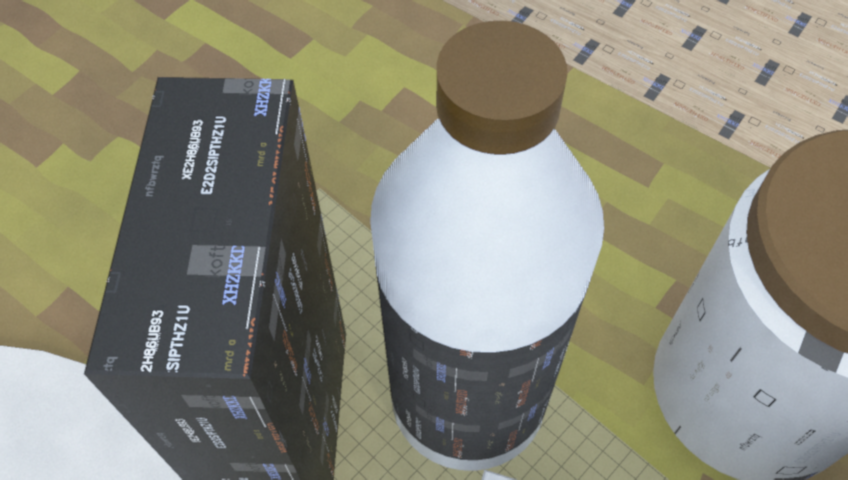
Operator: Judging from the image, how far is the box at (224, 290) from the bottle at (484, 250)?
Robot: ~2.6in
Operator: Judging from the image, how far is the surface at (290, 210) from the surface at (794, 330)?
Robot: ~6.1in
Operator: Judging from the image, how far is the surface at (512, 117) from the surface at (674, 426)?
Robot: ~8.6in
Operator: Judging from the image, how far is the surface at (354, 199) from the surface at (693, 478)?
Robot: ~8.0in
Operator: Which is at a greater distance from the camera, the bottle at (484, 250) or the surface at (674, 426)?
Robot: The surface at (674, 426) is further.
